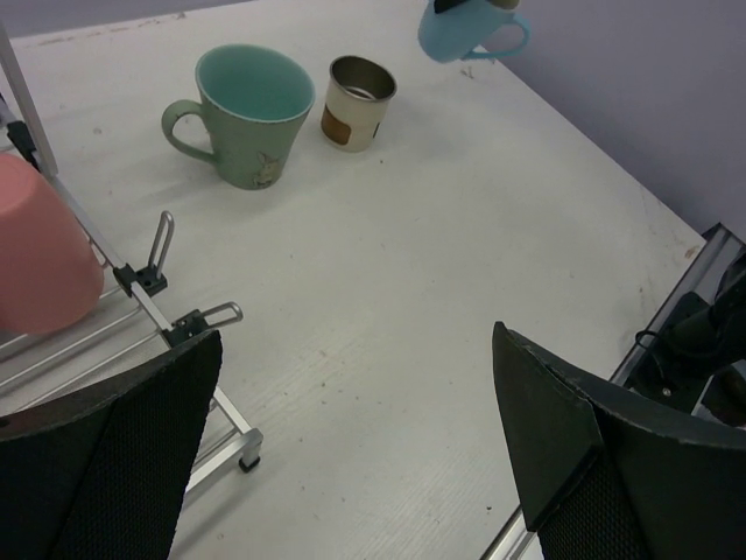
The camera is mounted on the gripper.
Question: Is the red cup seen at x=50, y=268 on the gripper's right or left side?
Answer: Left

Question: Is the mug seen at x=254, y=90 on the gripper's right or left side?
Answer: Left

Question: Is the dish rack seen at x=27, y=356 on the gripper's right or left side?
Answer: Left

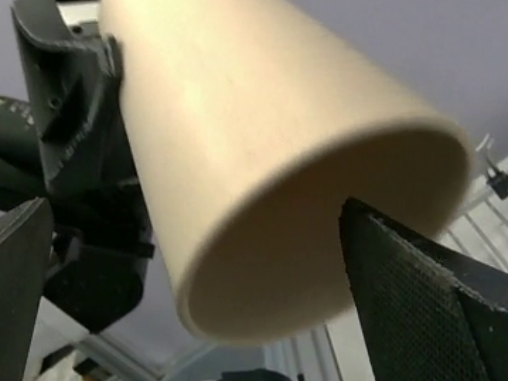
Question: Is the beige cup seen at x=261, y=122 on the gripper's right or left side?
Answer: Right

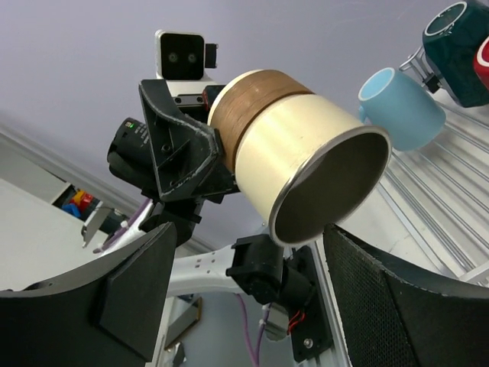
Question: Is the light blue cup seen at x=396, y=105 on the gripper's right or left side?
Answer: Right

